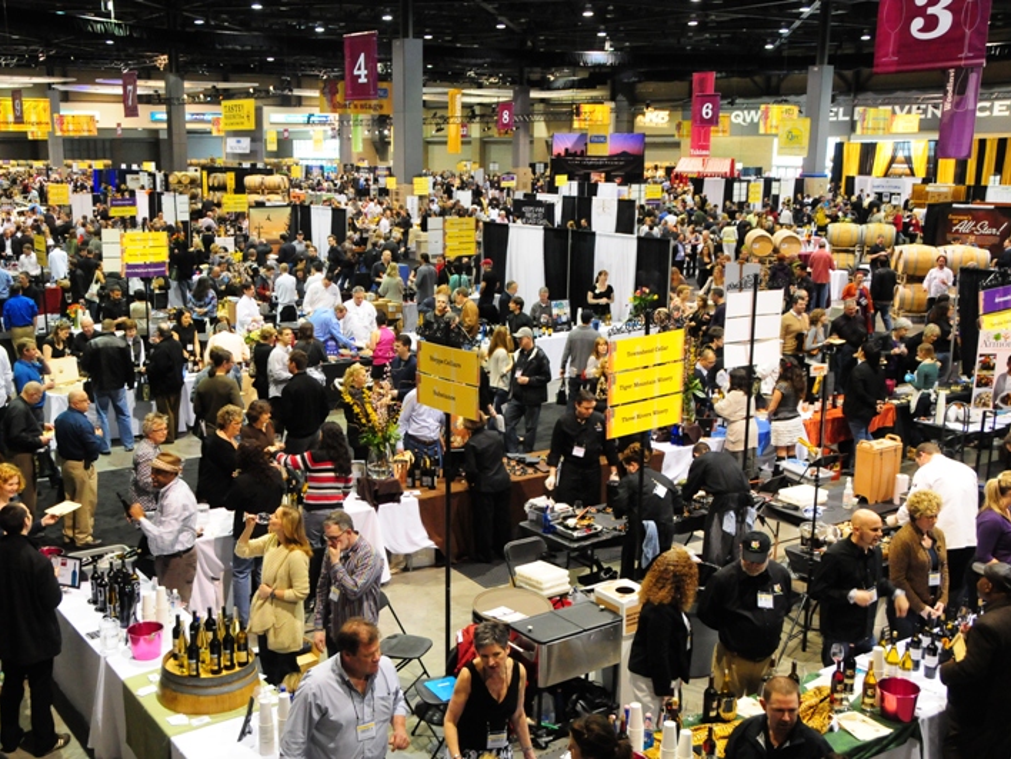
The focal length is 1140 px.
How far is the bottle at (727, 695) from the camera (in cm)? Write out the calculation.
Endpoints: (725, 674), (727, 721)
True size ≈ 28.0 cm
Apparent size = √((727 - 725)² + (721 - 674)²) = 47 px
Distance from the camera = focal length × true size / apparent size = 1140 × 28.0 / 47 = 679.1 cm
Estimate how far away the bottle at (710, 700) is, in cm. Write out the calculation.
Endpoints: (710, 677), (710, 722)
True size ≈ 27.1 cm
Apparent size = 722 - 677 = 45 px
Distance from the camera = focal length × true size / apparent size = 1140 × 27.1 / 45 = 686.5 cm
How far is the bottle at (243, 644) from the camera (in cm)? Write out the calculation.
Endpoints: (239, 620), (241, 666)
True size ≈ 28.9 cm
Apparent size = √((241 - 239)² + (666 - 620)²) = 46 px
Distance from the camera = focal length × true size / apparent size = 1140 × 28.9 / 46 = 716.2 cm
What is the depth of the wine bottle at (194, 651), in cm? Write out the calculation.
Endpoints: (193, 632), (193, 676)
True size ≈ 27.5 cm
Apparent size = 676 - 632 = 44 px
Distance from the camera = focal length × true size / apparent size = 1140 × 27.5 / 44 = 712.5 cm
